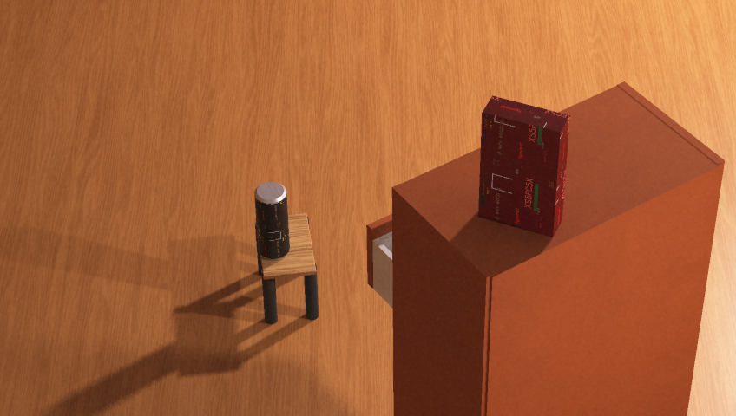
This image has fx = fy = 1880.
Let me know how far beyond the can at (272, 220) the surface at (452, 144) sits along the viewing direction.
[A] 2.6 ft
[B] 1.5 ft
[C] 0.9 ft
B
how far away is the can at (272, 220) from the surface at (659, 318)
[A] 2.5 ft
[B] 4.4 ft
A
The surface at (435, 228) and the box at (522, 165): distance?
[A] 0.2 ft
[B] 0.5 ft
B
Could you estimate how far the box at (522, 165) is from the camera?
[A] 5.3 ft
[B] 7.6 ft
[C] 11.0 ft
B
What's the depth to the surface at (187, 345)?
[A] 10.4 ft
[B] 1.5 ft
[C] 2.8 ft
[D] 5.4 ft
A
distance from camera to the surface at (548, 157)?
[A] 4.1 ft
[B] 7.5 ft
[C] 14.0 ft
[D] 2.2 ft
B
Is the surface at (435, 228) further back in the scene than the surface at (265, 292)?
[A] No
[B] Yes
A
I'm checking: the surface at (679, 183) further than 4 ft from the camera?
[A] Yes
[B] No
A
